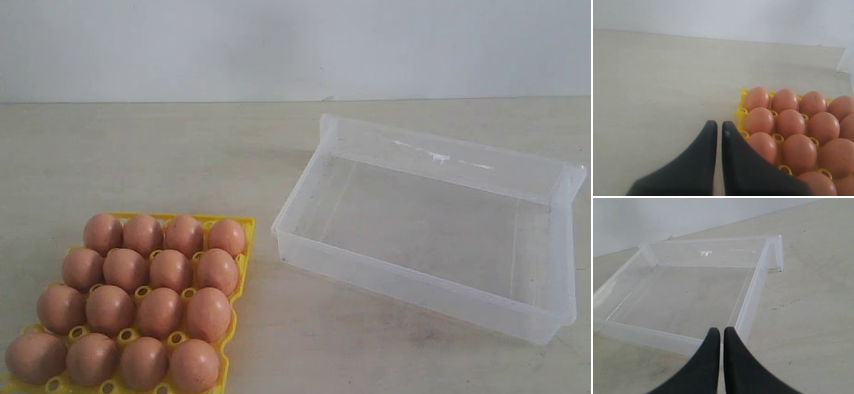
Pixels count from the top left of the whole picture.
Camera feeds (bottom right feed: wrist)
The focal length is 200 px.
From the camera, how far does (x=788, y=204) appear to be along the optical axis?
0.603 meters

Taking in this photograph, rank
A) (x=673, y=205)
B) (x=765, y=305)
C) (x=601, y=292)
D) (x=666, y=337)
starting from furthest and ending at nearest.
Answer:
(x=673, y=205) → (x=601, y=292) → (x=765, y=305) → (x=666, y=337)

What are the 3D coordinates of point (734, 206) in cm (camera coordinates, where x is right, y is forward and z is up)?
(3.6, 60.3, 24.2)

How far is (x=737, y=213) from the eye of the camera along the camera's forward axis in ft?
2.024

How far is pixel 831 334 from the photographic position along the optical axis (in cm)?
27.9

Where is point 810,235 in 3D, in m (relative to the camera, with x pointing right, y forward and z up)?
(0.204, 0.471, 0.120)

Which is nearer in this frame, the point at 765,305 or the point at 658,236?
the point at 765,305

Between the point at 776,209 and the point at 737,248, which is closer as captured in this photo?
the point at 737,248

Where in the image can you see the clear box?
[752,292]

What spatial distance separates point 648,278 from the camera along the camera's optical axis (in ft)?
1.680

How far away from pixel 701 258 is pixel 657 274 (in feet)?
0.419

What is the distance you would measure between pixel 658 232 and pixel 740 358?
64.5cm

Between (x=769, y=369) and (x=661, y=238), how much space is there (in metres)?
0.555

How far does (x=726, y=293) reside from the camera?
1.294 ft

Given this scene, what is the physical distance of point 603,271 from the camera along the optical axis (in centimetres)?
60.9

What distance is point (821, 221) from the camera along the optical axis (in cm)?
50.6

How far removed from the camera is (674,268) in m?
0.516

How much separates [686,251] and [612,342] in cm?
24.2
